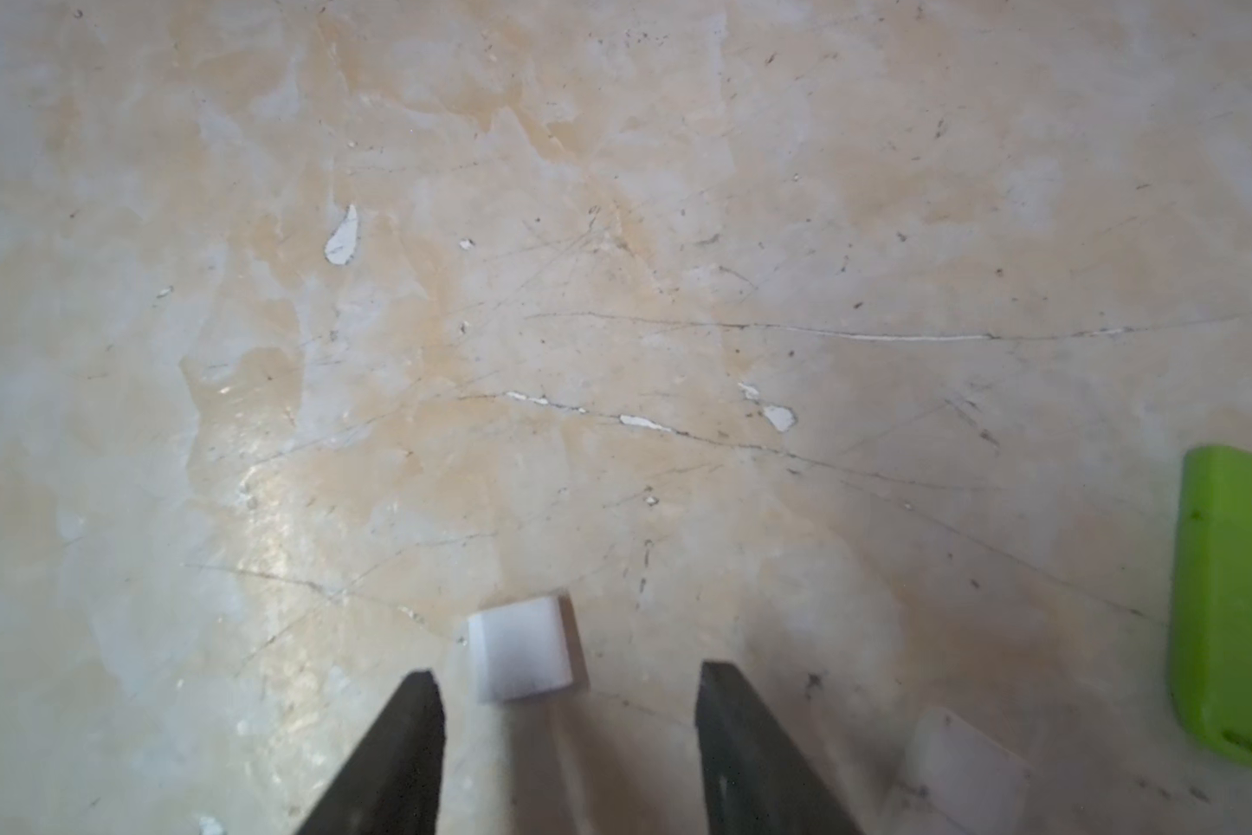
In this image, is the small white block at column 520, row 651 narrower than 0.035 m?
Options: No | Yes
Yes
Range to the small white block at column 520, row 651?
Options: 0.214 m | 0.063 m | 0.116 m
0.116 m
